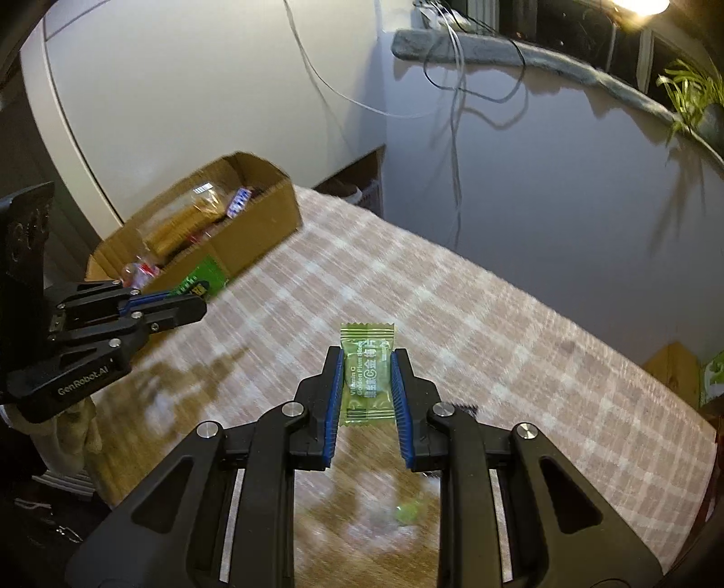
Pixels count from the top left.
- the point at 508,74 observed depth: 356 mm
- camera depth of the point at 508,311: 212 mm
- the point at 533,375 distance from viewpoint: 176 mm
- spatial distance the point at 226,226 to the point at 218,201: 67 mm
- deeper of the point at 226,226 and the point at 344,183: the point at 344,183
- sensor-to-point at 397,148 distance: 676 mm
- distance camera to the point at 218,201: 263 mm
